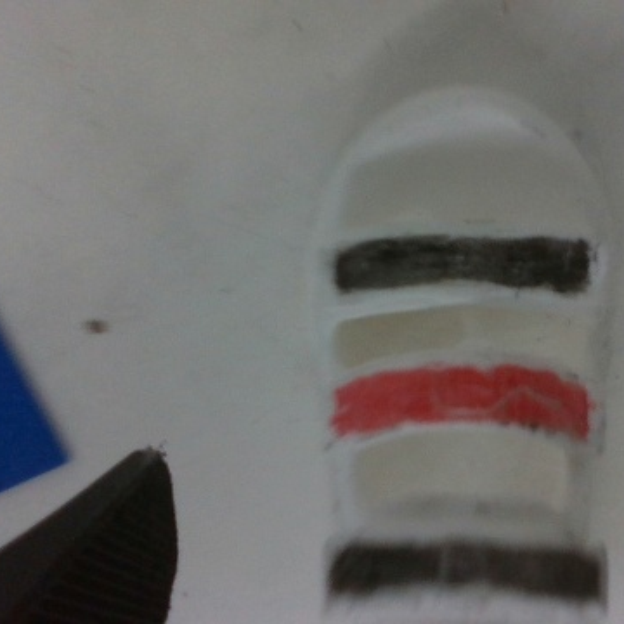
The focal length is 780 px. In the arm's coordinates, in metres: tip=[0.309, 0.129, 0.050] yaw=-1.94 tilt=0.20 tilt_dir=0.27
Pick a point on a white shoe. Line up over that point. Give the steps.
White shoe: at (461, 331)
Spot straight below the gripper: (415, 478)
Offset right in the image ≈ 0.007 m
Offset up in the image ≈ 0.024 m
Image right, in the arm's axes = (cos(yaw), sin(yaw)) = (cos(-1.94), sin(-1.94)) = (-0.361, -0.933)
Image up, in the arm's axes = (-sin(yaw), cos(yaw)) = (0.933, -0.361)
Move = offset right × image right + offset up × image up = 0.007 × (-0.361, -0.933) + 0.024 × (0.933, -0.361) = (0.020, -0.015) m
New position = tip + move = (0.309, 0.129) + (0.020, -0.015) = (0.329, 0.114) m
Length of the move = √(0.020² + (-0.015)²) = 0.025 m
Lined up before the move (within 0.02 m)? 0.025 ≥ 0.02, so no
